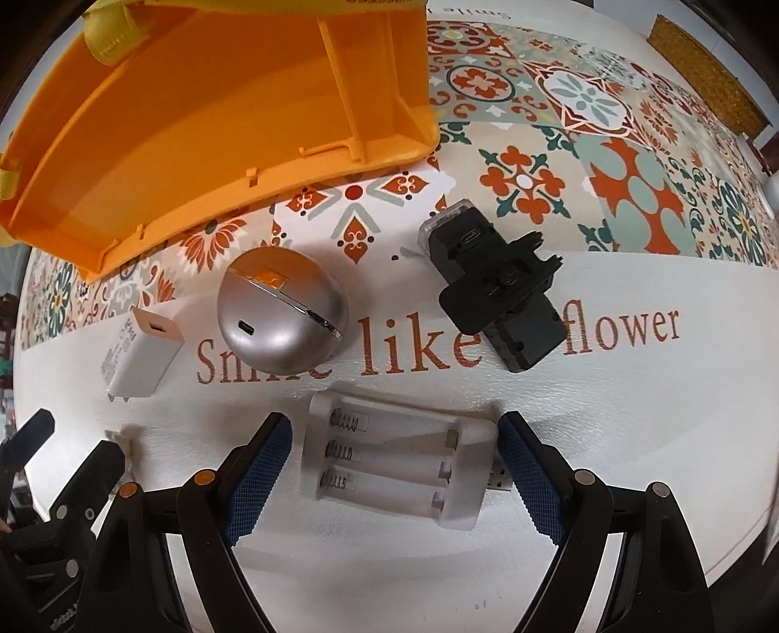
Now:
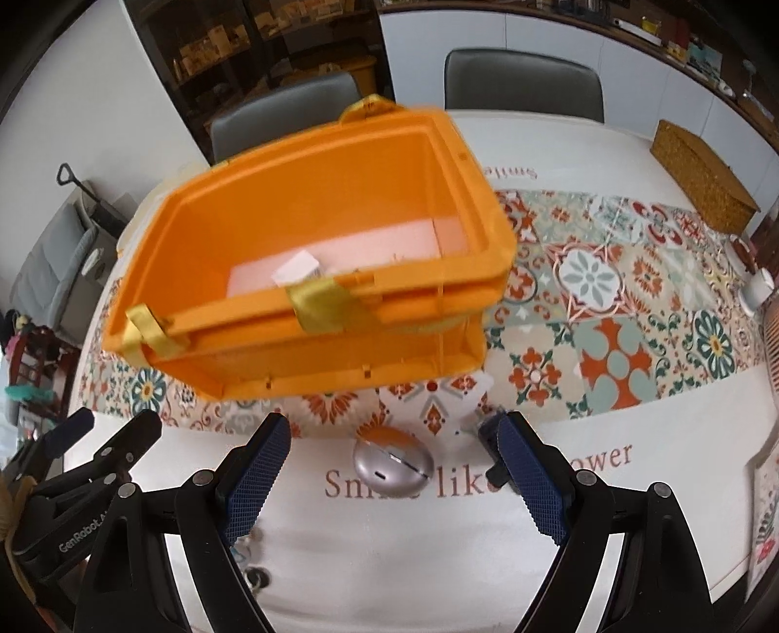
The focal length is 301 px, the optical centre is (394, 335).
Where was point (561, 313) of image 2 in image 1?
[553, 119]
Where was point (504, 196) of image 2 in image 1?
[467, 25]
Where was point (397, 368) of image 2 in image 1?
[295, 166]
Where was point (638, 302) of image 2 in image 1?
[652, 139]
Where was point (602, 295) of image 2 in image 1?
[606, 116]
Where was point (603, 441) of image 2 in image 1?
[641, 297]
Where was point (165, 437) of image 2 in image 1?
[67, 345]
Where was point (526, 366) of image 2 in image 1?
[507, 167]
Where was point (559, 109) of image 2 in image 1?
out of view
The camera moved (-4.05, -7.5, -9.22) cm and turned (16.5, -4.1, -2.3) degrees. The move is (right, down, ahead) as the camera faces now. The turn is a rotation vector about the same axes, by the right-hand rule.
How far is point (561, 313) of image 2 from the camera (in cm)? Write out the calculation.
Match in image 1: (553, 119)
Lens distortion: too large to triangulate
Depth by eye ≈ 26.2 cm
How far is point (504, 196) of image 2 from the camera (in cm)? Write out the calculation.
Match in image 1: (467, 25)
Lens distortion: too large to triangulate
Depth by eye ≈ 34.2 cm
